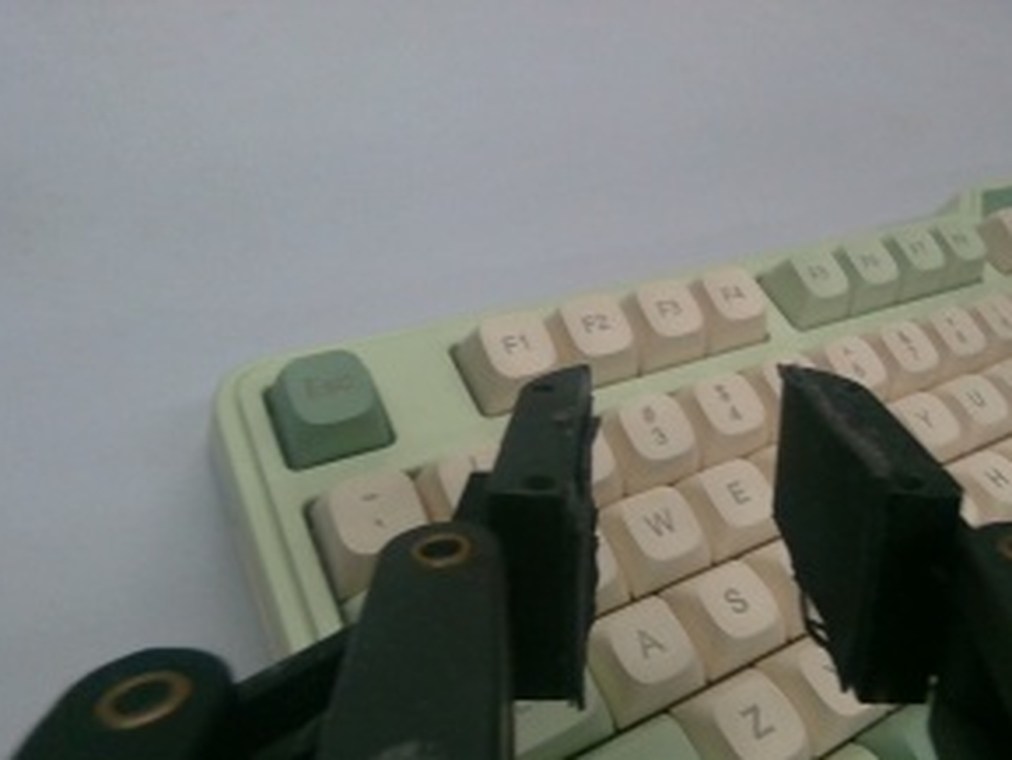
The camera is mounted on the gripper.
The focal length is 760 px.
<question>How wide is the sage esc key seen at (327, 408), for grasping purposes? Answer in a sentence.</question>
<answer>The width of the sage esc key seen at (327, 408) is 2.0 centimetres.</answer>
